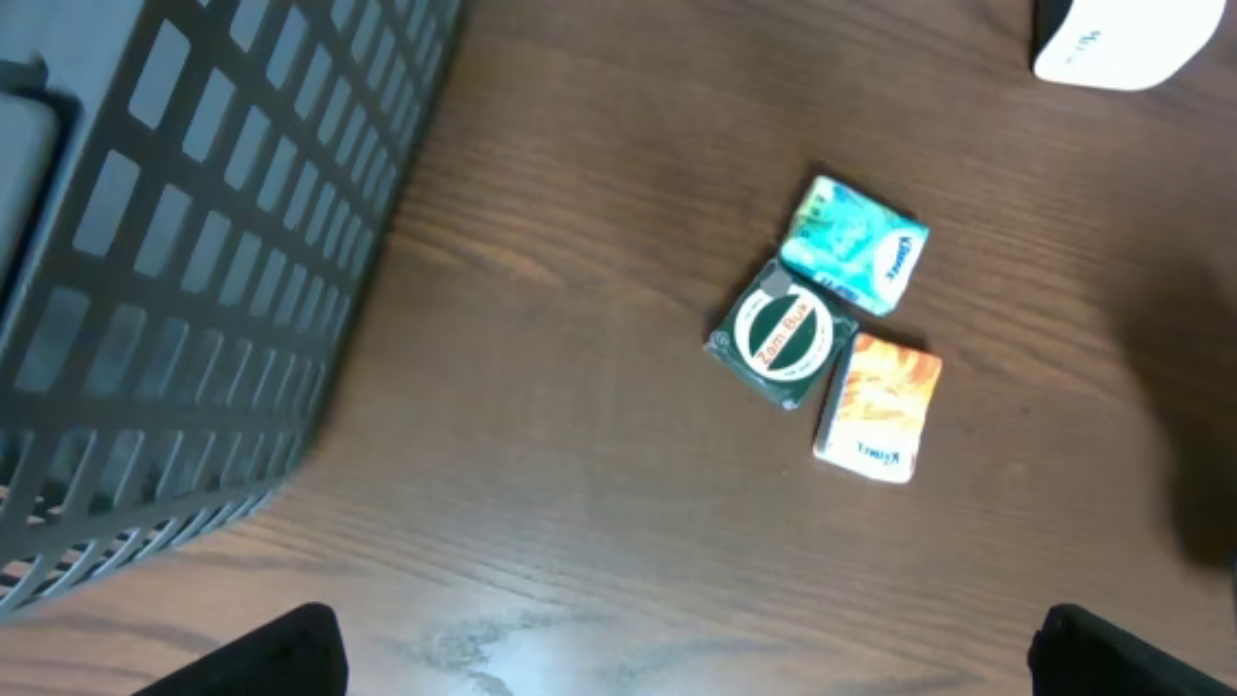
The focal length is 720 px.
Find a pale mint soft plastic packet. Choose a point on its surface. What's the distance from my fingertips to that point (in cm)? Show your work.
Where the fingertips would meet: pixel (674, 648), depth ≈ 9.5 cm
Pale mint soft plastic packet: pixel (855, 244), depth ≈ 40.1 cm
Forward = object depth - fingertip depth = 40.1 - 9.5 = 30.6 cm
Right of the fingertips ≈ 9.9 cm
Down from the fingertips ≈ -11.9 cm
Total distance = sqrt(forward^2 + right^2 + down^2) = sqrt(30.6^2 + 9.9^2 + (-11.9)^2) = 34.3 cm
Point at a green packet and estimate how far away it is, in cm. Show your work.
Position in the image: (781, 337)
Edges: (746, 382), (815, 293)
Size in pixels = sqrt((815 - 746)^2 + (382 - 293)^2) = 113 px
Real size ≈ 6.4 cm
Depth = focal length * real size / size in pixels = 720 * 6.4 / 113 = 40.8 cm
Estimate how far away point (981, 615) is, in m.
0.424
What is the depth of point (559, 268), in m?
0.420
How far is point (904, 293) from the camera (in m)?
0.436
